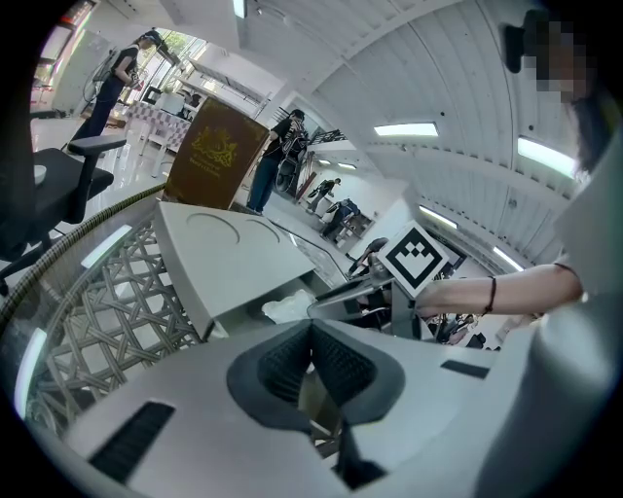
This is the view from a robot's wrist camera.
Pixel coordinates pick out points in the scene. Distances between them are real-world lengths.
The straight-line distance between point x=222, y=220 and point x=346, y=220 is 431.0 centimetres.
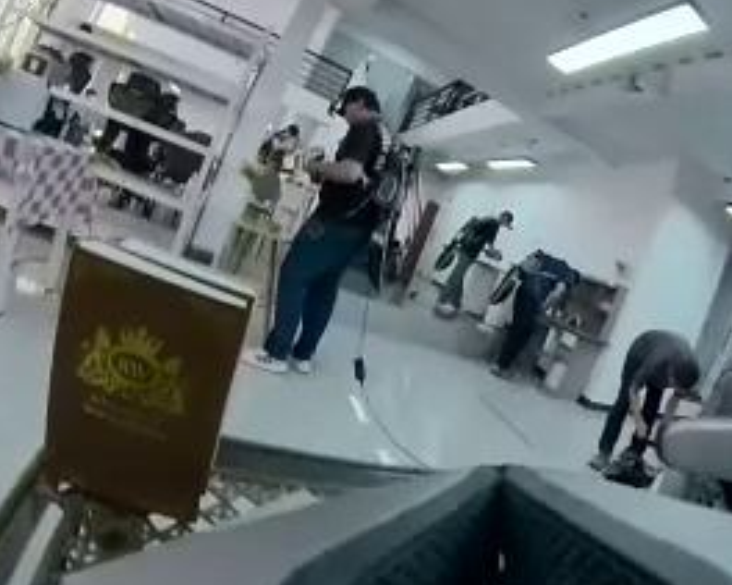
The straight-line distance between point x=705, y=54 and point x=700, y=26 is 91.3 centimetres.
